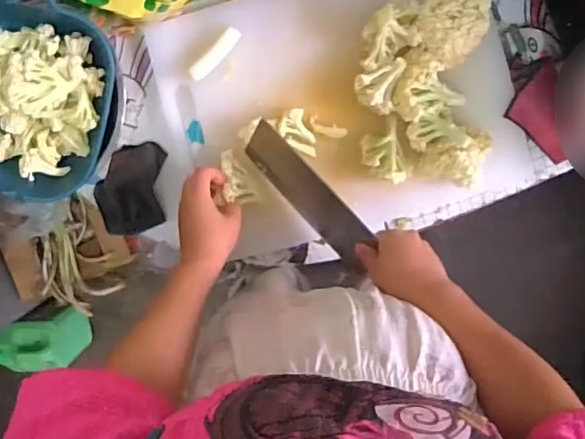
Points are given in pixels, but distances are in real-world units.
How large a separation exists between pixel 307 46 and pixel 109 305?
89.1 centimetres

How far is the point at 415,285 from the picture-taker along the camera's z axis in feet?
1.703

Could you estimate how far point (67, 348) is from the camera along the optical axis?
1201 millimetres

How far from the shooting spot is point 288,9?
0.637m

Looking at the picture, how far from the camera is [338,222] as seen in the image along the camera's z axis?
72.0 centimetres

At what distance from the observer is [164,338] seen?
1.535 ft

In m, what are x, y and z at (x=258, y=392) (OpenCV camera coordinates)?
(-0.020, 0.110, 0.338)

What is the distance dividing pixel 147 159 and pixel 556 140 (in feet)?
1.750

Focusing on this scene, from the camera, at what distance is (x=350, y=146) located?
0.665 metres

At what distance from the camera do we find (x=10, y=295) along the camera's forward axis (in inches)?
46.08

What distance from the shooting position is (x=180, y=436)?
0.312 metres

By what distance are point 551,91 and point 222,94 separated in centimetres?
43.9

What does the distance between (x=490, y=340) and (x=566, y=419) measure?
0.358 feet

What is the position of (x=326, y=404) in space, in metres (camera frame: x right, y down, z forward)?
(0.022, 0.111, 0.315)

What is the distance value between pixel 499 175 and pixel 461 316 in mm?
278

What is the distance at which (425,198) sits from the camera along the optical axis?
688mm

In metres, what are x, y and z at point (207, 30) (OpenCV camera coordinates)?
(-0.103, -0.232, 0.642)
